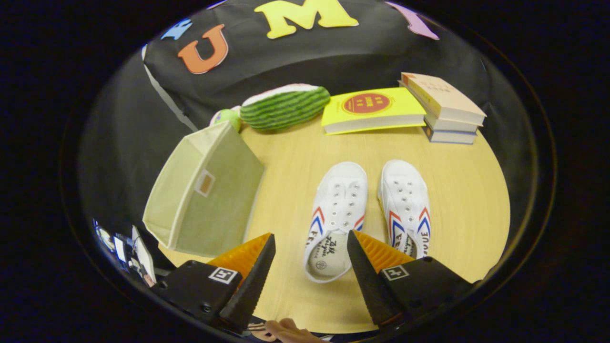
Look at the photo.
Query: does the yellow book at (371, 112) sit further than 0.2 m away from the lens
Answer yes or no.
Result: Yes
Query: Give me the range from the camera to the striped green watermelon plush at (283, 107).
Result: 0.373 m
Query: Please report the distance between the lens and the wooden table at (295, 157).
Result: 0.394 m
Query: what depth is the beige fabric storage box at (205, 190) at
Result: 0.211 m
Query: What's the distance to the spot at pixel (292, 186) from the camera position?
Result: 0.339 m
